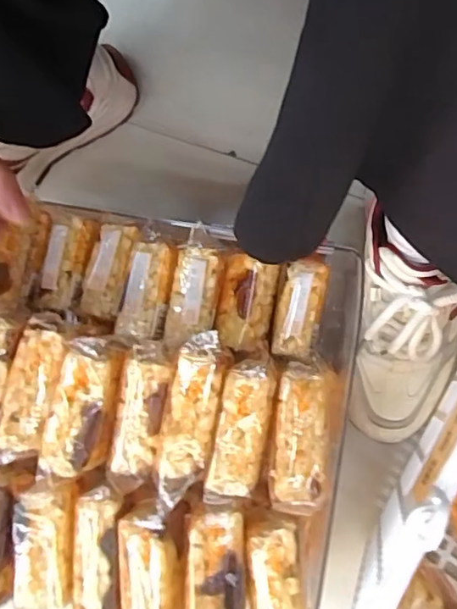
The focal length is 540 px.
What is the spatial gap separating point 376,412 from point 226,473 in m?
0.15

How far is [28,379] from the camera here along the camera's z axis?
0.39 meters

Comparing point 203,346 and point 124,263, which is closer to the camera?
point 203,346

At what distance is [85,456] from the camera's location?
0.37m

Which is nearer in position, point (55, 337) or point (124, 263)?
point (55, 337)

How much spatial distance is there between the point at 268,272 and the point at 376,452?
20.3 cm

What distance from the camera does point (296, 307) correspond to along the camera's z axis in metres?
0.41

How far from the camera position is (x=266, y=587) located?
0.36m

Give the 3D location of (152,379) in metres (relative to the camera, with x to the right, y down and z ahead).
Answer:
(-0.043, 0.046, 0.373)

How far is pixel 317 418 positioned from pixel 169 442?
94 mm

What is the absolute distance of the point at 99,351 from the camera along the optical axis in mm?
369

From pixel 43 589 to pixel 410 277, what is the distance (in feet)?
1.03

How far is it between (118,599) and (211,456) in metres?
0.10

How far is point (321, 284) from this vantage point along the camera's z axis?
0.41m

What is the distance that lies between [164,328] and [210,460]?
10.9 cm

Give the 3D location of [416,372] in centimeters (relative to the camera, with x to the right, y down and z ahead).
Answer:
(15.8, 5.3, 43.0)

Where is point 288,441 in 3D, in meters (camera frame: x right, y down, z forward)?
(0.044, 0.086, 0.358)

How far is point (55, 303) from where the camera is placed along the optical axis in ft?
1.46

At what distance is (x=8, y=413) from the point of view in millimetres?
385

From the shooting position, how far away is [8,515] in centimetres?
38.4
